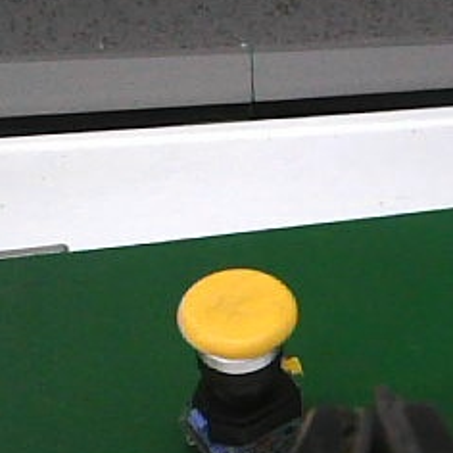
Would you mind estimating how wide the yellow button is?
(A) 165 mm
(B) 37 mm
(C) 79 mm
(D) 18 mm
(B)
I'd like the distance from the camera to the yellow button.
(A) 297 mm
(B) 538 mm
(A)
